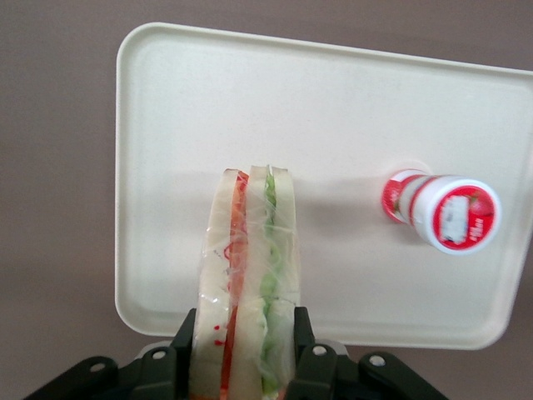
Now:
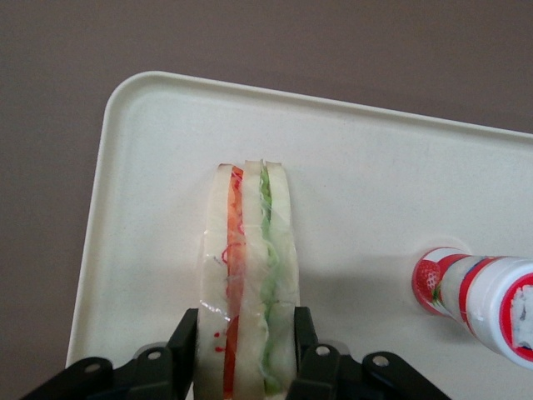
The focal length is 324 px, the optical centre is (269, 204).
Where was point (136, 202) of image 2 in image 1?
[152, 141]
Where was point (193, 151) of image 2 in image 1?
[195, 94]
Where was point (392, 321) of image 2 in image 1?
[364, 229]
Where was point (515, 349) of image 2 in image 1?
[442, 242]
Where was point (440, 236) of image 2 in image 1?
[407, 160]
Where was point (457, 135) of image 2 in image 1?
[427, 69]
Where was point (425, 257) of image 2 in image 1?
[392, 177]
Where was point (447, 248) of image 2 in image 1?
[411, 170]
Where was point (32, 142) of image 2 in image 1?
[58, 93]
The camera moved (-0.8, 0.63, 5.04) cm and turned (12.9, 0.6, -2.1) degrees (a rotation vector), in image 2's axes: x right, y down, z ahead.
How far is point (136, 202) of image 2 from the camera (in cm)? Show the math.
Same point in image 1: (152, 141)
Lens distortion: small
With the camera's turn undone = (152, 141) rotated by (-12.9, -0.6, 2.1) degrees = (151, 210)
Shift in x = 151 - 136 = 15 px
Pixels from centre = 151 - 269 = -118 px
Depth = (focal length * move right - pixels from centre * move ahead) / shift = (324 * (-0.8) - (-118) * 5.04) / 15 = (-259.2 - (-594.72)) / 15 = 335.52 / 15 = 22.4 cm
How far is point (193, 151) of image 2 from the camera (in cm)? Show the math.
Same point in image 1: (195, 94)
Lens distortion: small
With the camera's turn undone = (195, 94) rotated by (-12.9, -0.6, 2.1) degrees = (198, 168)
Shift in y = 168 - 151 = 17 px
Pixels from centre = 168 - 204 = -36 px
Depth = (focal length * move down - pixels from centre * move ahead) / shift = (324 * 0.63 - (-36) * 5.04) / 17 = (204.12 - (-181.44)) / 17 = 385.56 / 17 = 22.7 cm
